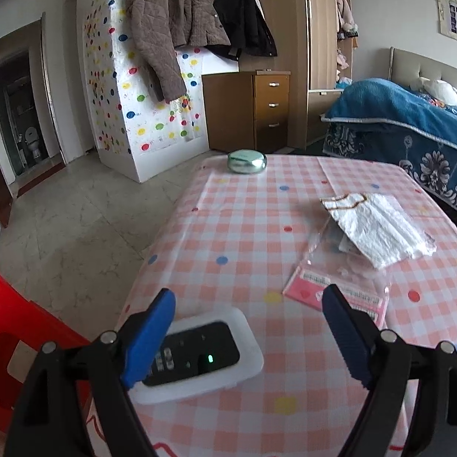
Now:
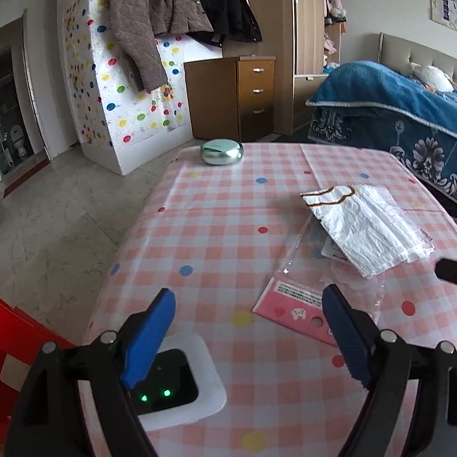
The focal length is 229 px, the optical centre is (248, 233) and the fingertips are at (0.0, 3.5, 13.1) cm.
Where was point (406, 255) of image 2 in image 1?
[411, 251]
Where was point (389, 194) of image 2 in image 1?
[397, 202]
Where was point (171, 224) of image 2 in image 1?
[205, 222]
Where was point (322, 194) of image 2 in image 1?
[339, 200]
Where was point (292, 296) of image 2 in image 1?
[315, 282]
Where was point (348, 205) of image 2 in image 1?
[361, 209]
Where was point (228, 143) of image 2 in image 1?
[253, 153]
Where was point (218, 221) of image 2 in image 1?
[248, 221]
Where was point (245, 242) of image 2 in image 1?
[273, 238]
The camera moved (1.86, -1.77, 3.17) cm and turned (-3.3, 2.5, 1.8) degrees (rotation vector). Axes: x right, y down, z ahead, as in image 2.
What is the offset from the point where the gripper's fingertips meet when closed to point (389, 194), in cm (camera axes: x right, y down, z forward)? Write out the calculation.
In image 1: (397, 202)
Lens distortion: too large to triangulate
Depth ≈ 25.5 cm
Right of the camera ≈ 18.5 cm
Down from the camera ≈ -5.1 cm
From the fingertips = (right, down, depth) - fingertips = (18.5, -5.1, 25.5) - (0.0, 3.5, 13.1) = (18.5, -8.6, 12.4) cm
Would closing now pinch that exact spot? no
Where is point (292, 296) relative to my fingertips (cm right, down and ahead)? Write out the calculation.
In image 1: (315, 282)
Lens distortion: small
Corrected for the turn = (315, 282) rotated by (3.3, -2.5, -1.8) degrees = (305, 266)
Parallax in y = 266 - 296 = -30 px
Pixels from centre = 266 - 233 = 33 px
Depth = (focal length × move down - pixels from centre × move ahead) / parallax = (229 × (-1.77) - 33 × 3.17) / (-30) = (-405.33 - 104.61) / (-30) = -509.94 / (-30) = 17.0 cm
Right of the camera ≈ 3.4 cm
Down from the camera ≈ 4.9 cm
From the fingertips = (right, down, depth) - fingertips = (3.4, 4.9, 17.0) - (0.0, 3.5, 13.1) = (3.4, 1.4, 3.9) cm
Would closing now pinch that exact spot? no
